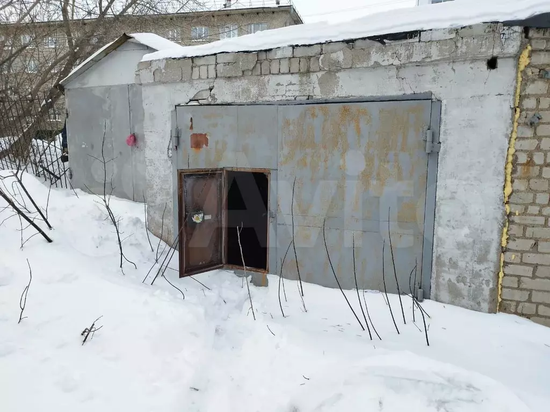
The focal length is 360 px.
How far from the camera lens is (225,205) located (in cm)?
477

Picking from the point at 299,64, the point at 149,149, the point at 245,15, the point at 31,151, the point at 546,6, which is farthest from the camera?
the point at 245,15

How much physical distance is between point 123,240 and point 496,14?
16.1 feet

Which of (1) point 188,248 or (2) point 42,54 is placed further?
(2) point 42,54

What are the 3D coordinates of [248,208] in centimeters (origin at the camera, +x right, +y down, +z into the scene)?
(-45, 5, 621)

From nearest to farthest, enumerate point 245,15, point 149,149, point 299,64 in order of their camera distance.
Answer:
point 299,64
point 149,149
point 245,15

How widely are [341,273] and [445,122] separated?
192cm

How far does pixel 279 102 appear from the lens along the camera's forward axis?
4.20 metres

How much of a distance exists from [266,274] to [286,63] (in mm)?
2541

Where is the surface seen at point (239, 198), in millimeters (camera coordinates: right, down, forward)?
(-619, -128, 6336)

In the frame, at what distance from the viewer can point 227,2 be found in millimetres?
16031

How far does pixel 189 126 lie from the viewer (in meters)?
4.67

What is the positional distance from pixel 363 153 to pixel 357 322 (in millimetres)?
1756

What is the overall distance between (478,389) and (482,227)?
5.00 feet

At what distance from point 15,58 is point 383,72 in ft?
35.2

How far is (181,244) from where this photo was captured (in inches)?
175

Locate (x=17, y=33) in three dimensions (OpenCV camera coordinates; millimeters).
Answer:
(-6896, -4624, 9641)

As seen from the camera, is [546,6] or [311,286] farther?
[311,286]

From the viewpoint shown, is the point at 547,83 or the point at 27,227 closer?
the point at 547,83

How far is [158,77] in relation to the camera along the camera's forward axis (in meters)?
4.84

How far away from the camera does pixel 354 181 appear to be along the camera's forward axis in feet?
12.9

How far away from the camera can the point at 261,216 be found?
5984 mm

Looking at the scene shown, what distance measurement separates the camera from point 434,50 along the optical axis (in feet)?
11.3
